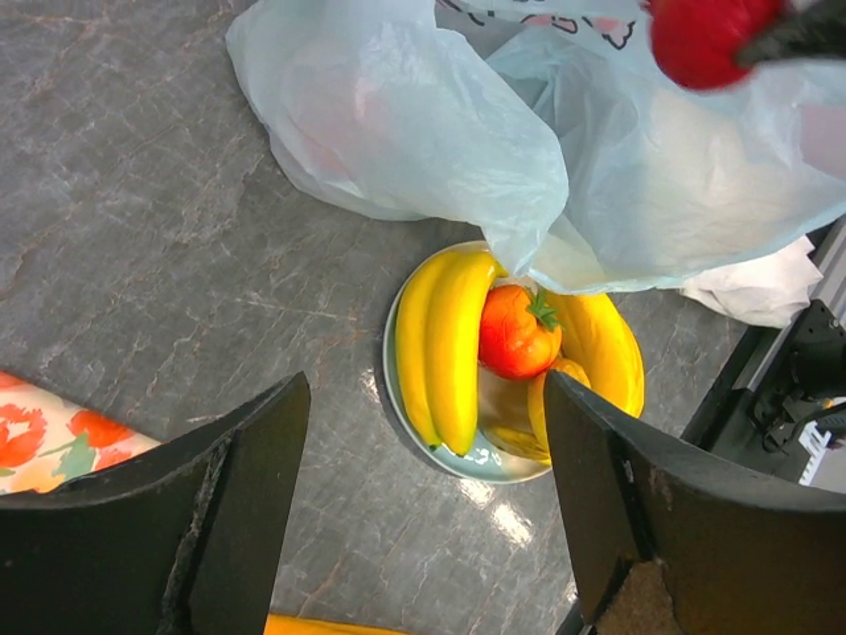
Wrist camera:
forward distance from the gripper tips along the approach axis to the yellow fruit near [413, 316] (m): 0.171
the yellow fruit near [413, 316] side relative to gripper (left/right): left
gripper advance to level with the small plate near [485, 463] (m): 0.099
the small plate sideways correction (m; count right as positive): 0.047
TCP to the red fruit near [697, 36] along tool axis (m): 0.179
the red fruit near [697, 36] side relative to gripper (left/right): right
